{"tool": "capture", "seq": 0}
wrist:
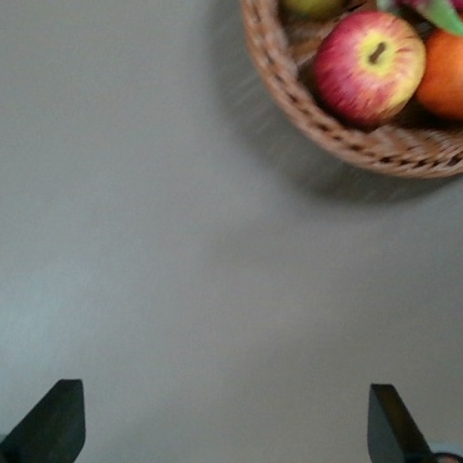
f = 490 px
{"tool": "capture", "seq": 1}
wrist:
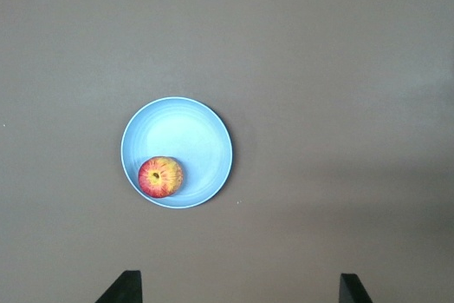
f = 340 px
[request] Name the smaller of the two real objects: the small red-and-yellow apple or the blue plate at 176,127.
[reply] The small red-and-yellow apple
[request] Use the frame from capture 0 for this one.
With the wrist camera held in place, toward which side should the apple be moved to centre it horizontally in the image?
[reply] Left
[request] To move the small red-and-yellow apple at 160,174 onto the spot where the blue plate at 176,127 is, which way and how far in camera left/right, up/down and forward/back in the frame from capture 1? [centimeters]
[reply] 1.5 centimeters to the right / 8.4 centimeters up / 4.3 centimeters forward
